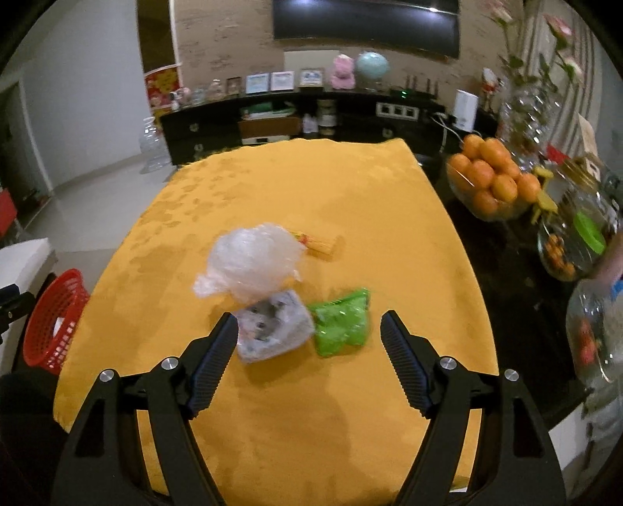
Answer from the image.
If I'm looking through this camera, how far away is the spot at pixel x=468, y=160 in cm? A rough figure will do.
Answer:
Roughly 32 cm.
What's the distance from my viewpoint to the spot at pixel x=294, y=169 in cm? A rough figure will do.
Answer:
Roughly 47 cm.
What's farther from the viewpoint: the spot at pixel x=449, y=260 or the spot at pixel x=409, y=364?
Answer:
The spot at pixel x=449, y=260.
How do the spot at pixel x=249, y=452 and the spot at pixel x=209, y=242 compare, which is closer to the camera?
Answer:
The spot at pixel x=249, y=452.
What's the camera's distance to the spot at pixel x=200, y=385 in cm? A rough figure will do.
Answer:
Roughly 7 cm.
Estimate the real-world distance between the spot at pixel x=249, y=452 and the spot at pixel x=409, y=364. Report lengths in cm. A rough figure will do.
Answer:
Roughly 16 cm.
